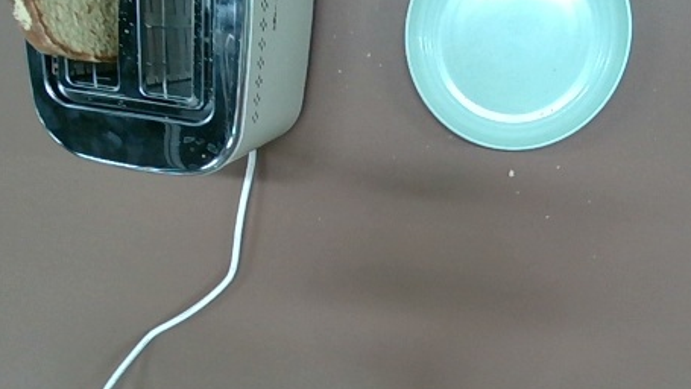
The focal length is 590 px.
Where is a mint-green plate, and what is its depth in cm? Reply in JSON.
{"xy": [518, 22], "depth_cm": 53.0}
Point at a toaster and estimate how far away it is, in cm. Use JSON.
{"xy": [204, 85], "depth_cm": 39.5}
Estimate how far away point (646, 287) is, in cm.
61.4
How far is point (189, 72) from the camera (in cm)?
42.0
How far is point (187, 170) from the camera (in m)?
0.418
